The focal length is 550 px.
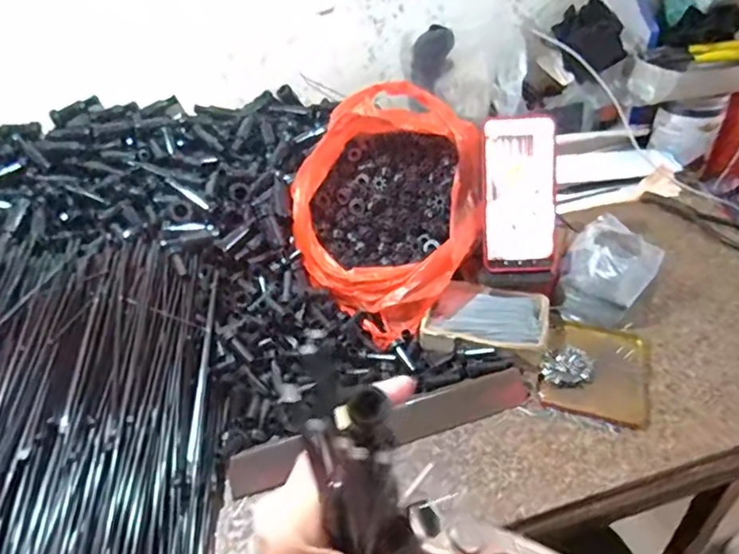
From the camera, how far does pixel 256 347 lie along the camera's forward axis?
56.4 cm

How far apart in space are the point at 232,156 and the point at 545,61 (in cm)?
54.3

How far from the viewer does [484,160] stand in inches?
23.49

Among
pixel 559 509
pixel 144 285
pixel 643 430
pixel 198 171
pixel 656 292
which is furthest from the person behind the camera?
pixel 198 171

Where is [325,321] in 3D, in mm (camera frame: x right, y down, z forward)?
(-47, 47, 584)

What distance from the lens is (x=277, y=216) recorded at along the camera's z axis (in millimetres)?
636

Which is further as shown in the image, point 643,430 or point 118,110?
point 118,110

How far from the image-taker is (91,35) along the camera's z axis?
0.74m

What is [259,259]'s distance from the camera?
625mm

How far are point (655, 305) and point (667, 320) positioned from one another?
0.084 ft

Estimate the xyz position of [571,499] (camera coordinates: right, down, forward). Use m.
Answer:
(0.171, 0.188, 0.457)

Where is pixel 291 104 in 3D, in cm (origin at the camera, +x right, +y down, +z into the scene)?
(-11.9, -26.5, 85.6)

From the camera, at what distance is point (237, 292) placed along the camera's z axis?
0.59 m

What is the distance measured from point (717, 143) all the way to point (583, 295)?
1.480 ft

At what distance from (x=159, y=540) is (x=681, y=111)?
865 mm

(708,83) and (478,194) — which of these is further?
(708,83)

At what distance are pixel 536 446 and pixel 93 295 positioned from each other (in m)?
0.46

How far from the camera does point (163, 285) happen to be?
0.58 m

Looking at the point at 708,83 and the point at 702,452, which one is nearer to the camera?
the point at 702,452

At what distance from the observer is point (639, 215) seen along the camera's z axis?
2.469 feet

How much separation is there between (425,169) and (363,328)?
0.22 metres

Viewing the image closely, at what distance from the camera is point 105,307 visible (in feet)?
1.78

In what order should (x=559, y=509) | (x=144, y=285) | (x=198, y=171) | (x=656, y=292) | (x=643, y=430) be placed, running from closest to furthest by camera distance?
(x=559, y=509), (x=643, y=430), (x=144, y=285), (x=656, y=292), (x=198, y=171)
